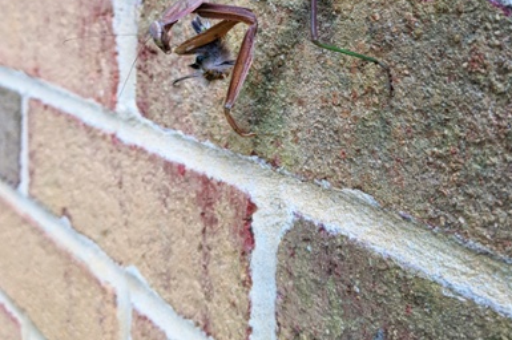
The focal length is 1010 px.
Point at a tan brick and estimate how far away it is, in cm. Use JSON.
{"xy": [149, 210], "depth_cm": 34.4}
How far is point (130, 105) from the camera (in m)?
0.352
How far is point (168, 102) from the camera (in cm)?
33.4
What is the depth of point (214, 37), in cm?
29.6
